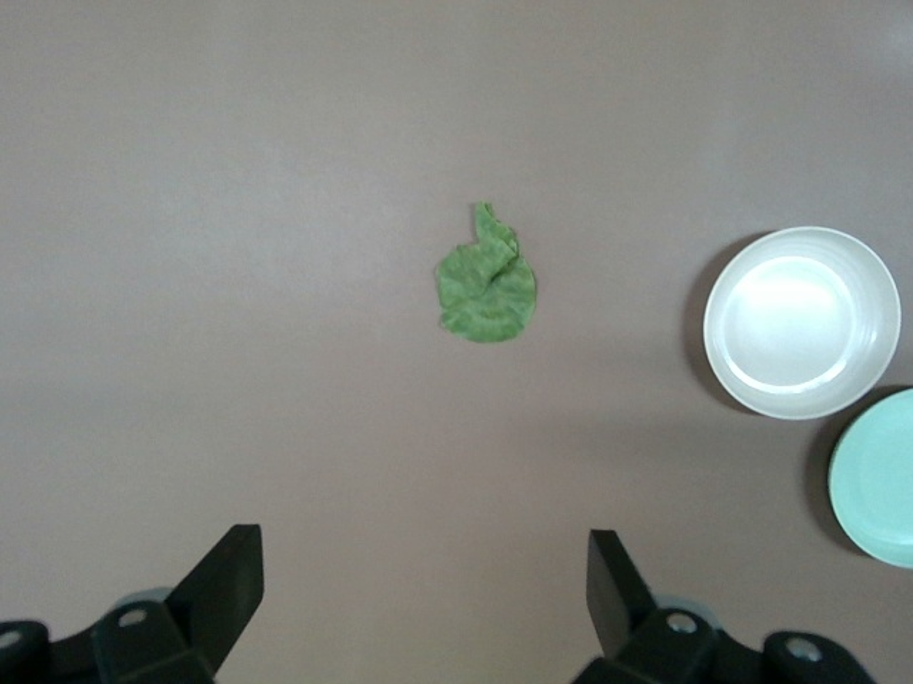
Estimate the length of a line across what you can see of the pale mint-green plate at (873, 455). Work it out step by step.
Real size ≈ 16.1 cm
Edge pixels: (870, 408), (870, 555)
Size in the image = 555 - 408 = 147 px
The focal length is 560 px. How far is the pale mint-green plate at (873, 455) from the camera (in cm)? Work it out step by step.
Distance from the camera = focal length · real size / size in the image = 560 · 16.1 / 147 = 61.3 cm
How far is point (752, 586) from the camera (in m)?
0.616
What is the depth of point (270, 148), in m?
0.577
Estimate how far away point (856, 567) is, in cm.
61.0
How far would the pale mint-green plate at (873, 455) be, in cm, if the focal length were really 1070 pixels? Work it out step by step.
Distance from the camera = focal length · real size / size in the image = 1070 · 16.1 / 147 = 117.2 cm
